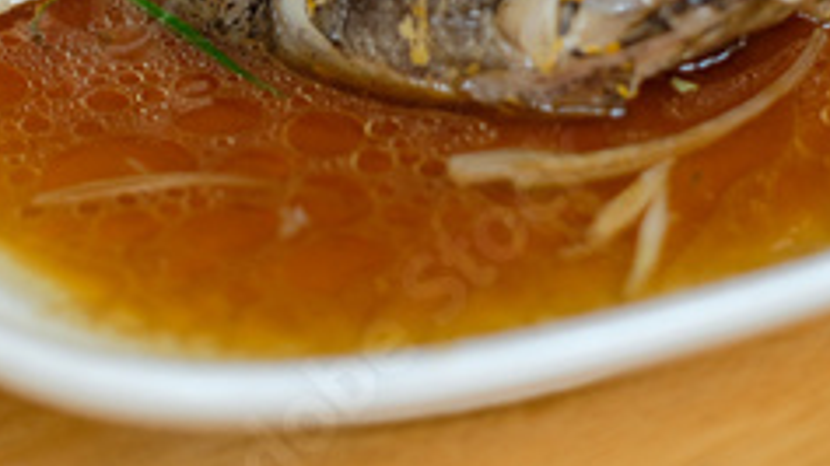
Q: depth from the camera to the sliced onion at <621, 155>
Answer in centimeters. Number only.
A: 37.7
